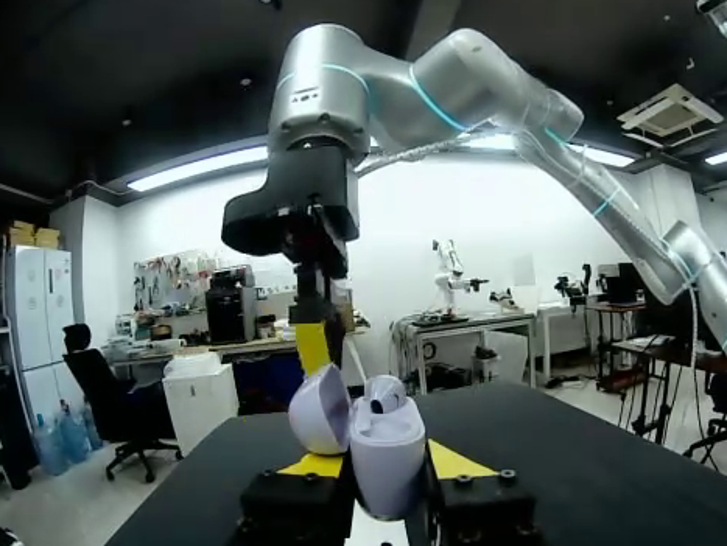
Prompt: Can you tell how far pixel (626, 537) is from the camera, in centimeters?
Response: 14.1

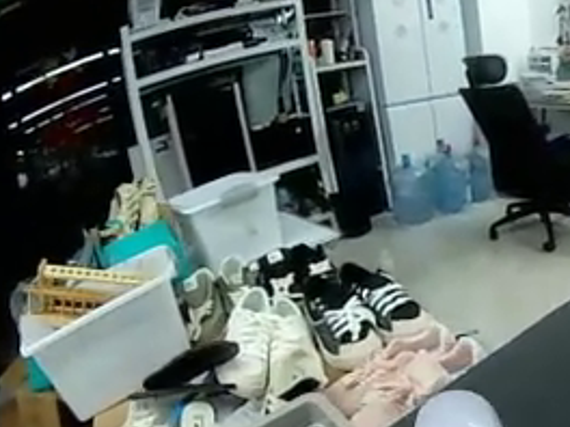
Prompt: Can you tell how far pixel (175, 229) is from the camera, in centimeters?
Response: 149.7

